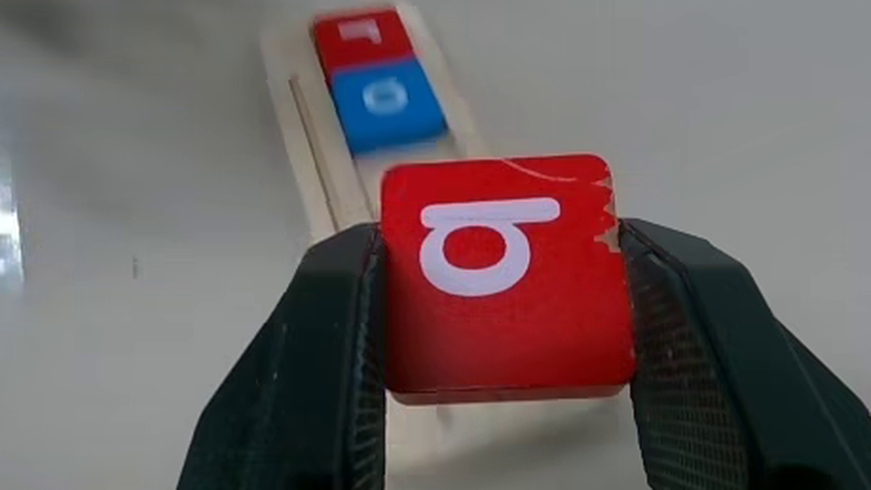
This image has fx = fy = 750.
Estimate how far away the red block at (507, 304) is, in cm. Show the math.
True size ≈ 3.0 cm
Edge pixels: (501, 160), (512, 397)
Size in pixels = √((512 − 501)² + (397 − 160)²) = 237 px
Distance = focal length × true size / size in pixels = 750 × 3.0 / 237 = 9.5 cm
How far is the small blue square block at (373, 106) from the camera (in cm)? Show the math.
True size ≈ 3.3 cm
Edge pixels: (338, 114), (435, 95)
Size in pixels = √((435 − 338)² + (114 − 95)²) = 99 px
Distance = focal length × true size / size in pixels = 750 × 3.3 / 99 = 25.0 cm
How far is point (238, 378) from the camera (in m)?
0.068
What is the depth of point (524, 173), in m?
0.099
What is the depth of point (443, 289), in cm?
9.1
